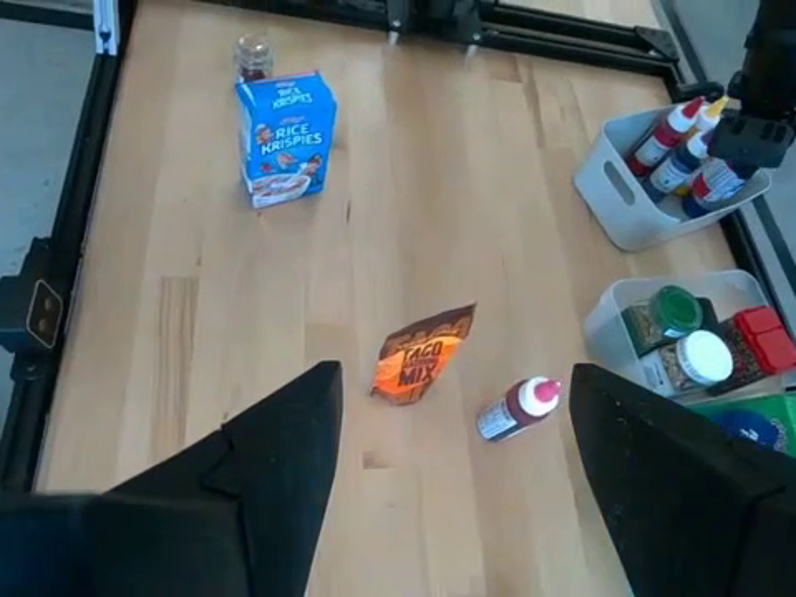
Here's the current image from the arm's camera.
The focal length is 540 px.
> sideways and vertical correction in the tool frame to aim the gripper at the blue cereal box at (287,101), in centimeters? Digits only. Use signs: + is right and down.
[-11.2, -4.9]
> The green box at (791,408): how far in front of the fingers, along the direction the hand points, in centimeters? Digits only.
27.0
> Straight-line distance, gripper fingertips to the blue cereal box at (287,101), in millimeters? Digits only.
384
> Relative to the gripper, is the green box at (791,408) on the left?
no
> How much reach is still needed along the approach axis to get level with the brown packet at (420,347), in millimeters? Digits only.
278
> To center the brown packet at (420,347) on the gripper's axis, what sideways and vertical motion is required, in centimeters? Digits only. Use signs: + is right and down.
[-0.5, 12.8]
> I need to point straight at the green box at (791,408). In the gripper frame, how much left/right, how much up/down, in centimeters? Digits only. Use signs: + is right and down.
[29.1, 17.8]
